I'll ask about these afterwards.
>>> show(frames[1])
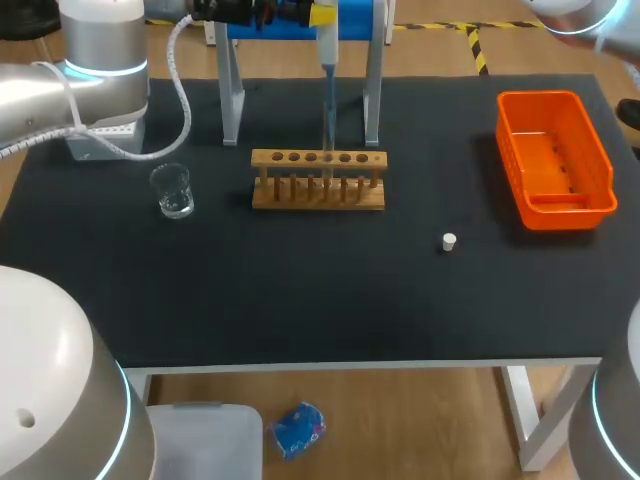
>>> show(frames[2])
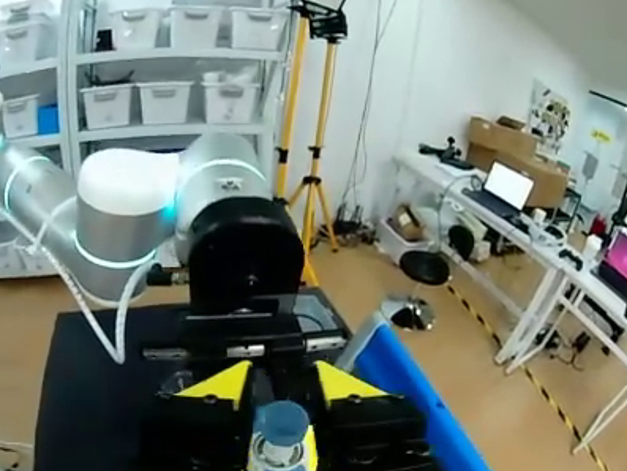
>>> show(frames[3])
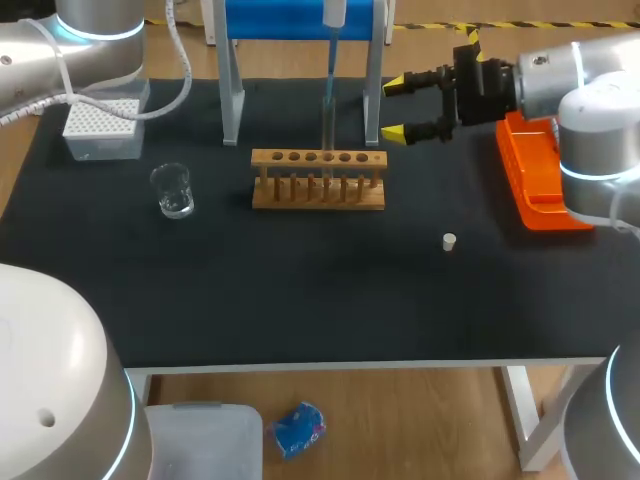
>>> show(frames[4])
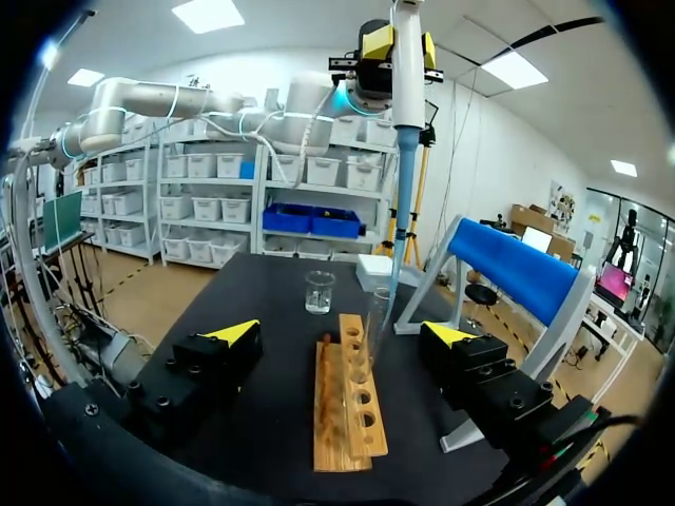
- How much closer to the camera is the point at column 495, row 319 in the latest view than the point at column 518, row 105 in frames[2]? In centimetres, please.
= 134
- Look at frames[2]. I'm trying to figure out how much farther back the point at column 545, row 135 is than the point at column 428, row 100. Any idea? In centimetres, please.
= 86
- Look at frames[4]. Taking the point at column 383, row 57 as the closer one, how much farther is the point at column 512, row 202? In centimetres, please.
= 240
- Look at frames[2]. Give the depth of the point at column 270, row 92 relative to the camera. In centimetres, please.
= 195
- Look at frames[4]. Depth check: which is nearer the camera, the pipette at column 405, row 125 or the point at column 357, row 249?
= pipette at column 405, row 125
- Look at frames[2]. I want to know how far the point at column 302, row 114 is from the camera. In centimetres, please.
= 233
